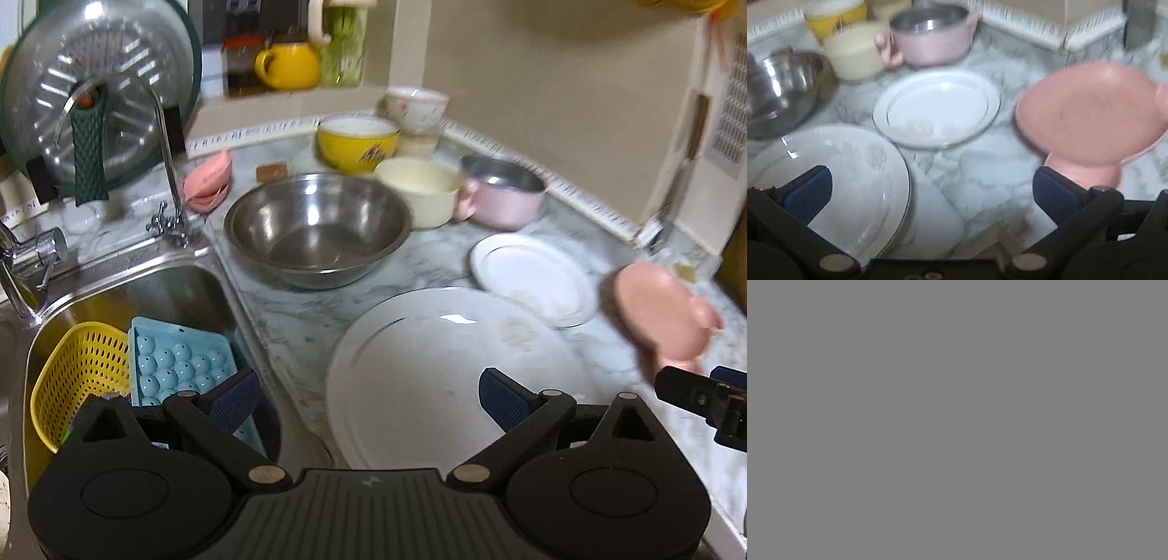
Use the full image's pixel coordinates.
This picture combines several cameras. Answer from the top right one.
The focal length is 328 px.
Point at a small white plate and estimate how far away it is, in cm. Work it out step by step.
Pixel: (937, 108)
Opposite edges: (872, 111), (999, 107)
Apparent span = √((999 − 872)² + (111 − 107)²) = 127 px
True span ≈ 15.9 cm
Distance from the camera = focal length × true span ÷ apparent span = 328 × 15.9 ÷ 127 = 41.1 cm
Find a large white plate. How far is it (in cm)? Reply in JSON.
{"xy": [844, 172], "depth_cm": 33.0}
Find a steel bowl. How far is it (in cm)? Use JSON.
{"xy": [775, 93], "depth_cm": 49.2}
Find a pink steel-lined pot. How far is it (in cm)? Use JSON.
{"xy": [932, 40], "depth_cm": 44.9}
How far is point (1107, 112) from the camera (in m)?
0.352
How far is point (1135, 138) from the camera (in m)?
0.308
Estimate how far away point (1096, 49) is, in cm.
42.0
